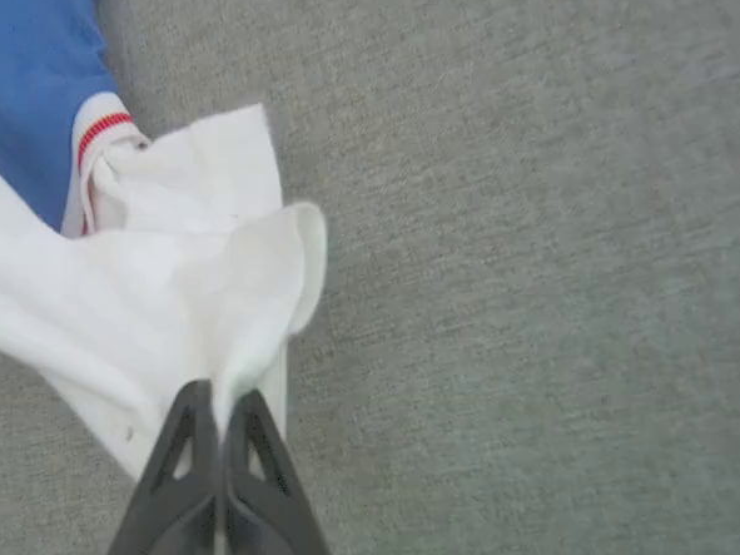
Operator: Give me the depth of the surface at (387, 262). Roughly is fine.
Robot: 14 centimetres
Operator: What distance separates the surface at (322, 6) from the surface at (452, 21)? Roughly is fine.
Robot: 3 centimetres
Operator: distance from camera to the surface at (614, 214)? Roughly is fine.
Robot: 13 centimetres
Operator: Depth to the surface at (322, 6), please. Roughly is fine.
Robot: 16 centimetres
